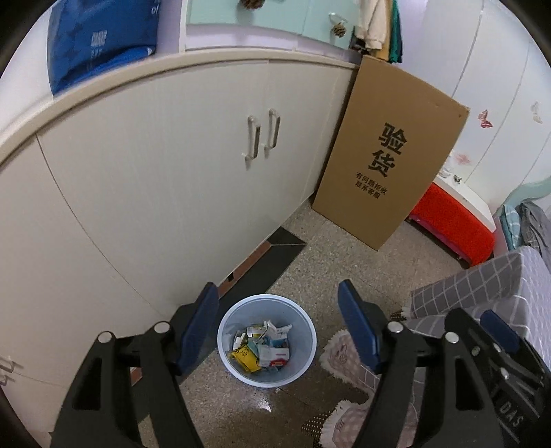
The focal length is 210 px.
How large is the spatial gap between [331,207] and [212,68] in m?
0.922

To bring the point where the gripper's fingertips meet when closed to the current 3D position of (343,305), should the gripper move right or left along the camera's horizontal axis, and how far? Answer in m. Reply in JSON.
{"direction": "right", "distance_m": 0.036}

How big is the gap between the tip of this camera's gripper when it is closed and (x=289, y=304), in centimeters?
43.8

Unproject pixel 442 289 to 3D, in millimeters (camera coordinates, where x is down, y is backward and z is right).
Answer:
(127, -342, 356)

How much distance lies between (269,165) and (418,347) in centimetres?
54.9

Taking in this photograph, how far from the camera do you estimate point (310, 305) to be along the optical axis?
814 mm

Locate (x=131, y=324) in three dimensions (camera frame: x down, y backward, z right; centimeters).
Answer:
(23.0, -38.9, -35.7)

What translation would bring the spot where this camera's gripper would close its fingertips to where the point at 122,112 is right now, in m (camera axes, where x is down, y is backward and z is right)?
(-0.172, -0.037, -0.181)

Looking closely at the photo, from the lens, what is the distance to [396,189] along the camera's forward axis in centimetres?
79.0

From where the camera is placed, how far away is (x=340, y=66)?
1.686 ft

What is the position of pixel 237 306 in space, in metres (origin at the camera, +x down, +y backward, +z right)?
(0.194, -0.514, -0.104)

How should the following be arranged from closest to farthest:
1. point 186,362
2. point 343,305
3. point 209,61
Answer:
point 186,362 < point 343,305 < point 209,61

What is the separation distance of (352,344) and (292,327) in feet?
0.705

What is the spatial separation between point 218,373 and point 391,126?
109.3cm

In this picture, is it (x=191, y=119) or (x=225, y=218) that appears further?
(x=225, y=218)

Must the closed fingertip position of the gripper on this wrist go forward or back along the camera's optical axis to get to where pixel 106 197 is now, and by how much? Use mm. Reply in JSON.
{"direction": "forward", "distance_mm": 81}

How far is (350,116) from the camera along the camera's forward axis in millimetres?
721

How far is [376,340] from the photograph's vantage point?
69mm

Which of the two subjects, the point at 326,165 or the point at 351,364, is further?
the point at 326,165

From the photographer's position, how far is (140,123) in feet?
0.653

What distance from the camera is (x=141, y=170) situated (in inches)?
9.59

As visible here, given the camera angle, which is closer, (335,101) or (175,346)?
(175,346)

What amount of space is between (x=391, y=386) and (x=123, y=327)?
0.541m

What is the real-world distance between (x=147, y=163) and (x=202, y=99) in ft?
0.404

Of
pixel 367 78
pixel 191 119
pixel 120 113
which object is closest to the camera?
pixel 120 113

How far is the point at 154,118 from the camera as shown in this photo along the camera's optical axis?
8.35 inches

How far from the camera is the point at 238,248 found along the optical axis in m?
0.702
